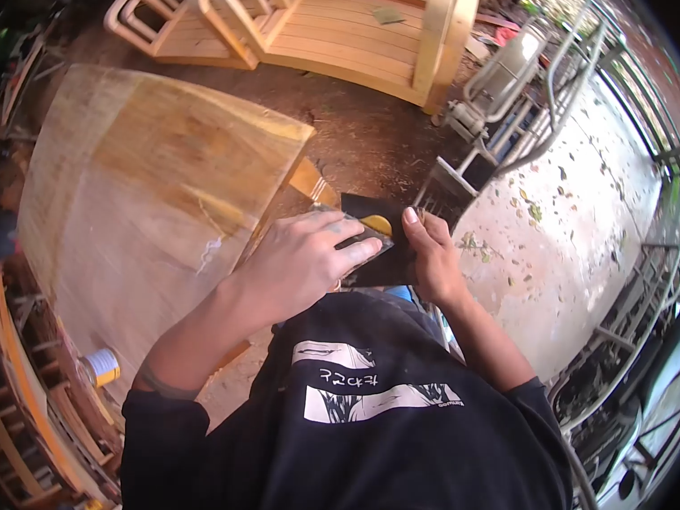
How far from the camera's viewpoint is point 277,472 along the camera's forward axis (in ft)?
0.499

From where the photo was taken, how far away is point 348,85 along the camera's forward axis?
3.863 ft

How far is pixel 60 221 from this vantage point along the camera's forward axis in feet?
1.935

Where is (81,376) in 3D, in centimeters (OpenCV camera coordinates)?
(-69.3, 33.6, 44.7)

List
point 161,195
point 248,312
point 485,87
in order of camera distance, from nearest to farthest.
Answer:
point 248,312 → point 161,195 → point 485,87

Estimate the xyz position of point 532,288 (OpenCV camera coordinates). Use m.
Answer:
(0.753, 0.119, 0.873)

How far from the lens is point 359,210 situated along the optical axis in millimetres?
319

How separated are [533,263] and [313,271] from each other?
1007 mm

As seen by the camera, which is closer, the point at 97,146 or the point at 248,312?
the point at 248,312

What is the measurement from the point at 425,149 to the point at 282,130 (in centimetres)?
88.1

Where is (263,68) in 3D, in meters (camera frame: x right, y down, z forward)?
(-0.375, -1.027, 1.224)

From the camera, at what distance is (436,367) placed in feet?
1.027

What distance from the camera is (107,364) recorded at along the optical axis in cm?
51.8

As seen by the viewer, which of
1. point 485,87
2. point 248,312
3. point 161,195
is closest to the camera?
point 248,312

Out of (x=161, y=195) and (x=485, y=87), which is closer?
(x=161, y=195)

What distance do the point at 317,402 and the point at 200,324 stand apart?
132 mm

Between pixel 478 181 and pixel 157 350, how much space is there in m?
1.484

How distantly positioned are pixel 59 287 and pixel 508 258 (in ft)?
5.388

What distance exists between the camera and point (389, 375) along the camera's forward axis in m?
0.291

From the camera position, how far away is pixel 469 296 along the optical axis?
0.909 feet

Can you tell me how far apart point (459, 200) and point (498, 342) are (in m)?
0.893

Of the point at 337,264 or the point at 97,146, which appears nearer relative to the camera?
the point at 337,264

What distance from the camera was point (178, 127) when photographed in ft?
1.731
